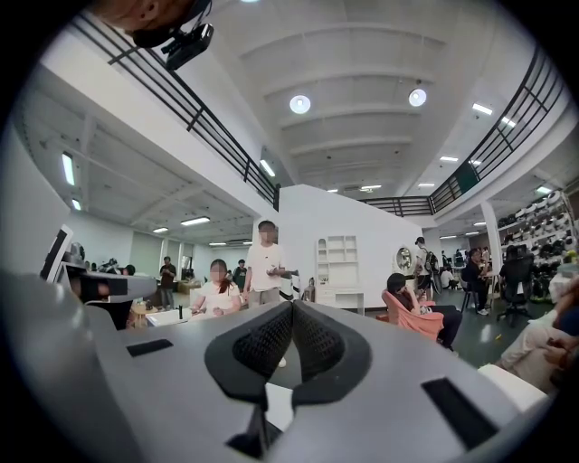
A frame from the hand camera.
Query: From this vantage point, how far off is the spot at (x=362, y=179), in feet? Use a full sentence.
Result: Seen from the camera, the spot at (x=362, y=179) lies at a depth of 22.8ft.
Query: Range to the spot at (x=220, y=174), in feet? Use a full sentence.
Result: The z-distance from the camera to the spot at (x=220, y=174) is 6.6ft.
Query: Between the spot at (x=194, y=145) and the spot at (x=345, y=118), which is nearer the lens? Use a full sentence.
Result: In the comparison between the spot at (x=345, y=118) and the spot at (x=194, y=145), the closer to the camera is the spot at (x=194, y=145).
Query: What's the distance from my viewpoint to the spot at (x=345, y=178), in feet? Use a full sentence.
Result: Relative to the camera, the spot at (x=345, y=178) sits at a depth of 23.1ft.
Query: Find the real distance, not the image one, between the spot at (x=174, y=215) and the spot at (x=345, y=178). Use feet. Use a full sentence.
Result: The 3D distance between the spot at (x=174, y=215) and the spot at (x=345, y=178) comes to 25.7ft.
Query: Please tell me the depth of the spot at (x=344, y=110) as seen from the camera. Use feet. Tell me briefly.
Result: The camera depth at the spot at (x=344, y=110) is 12.4ft.
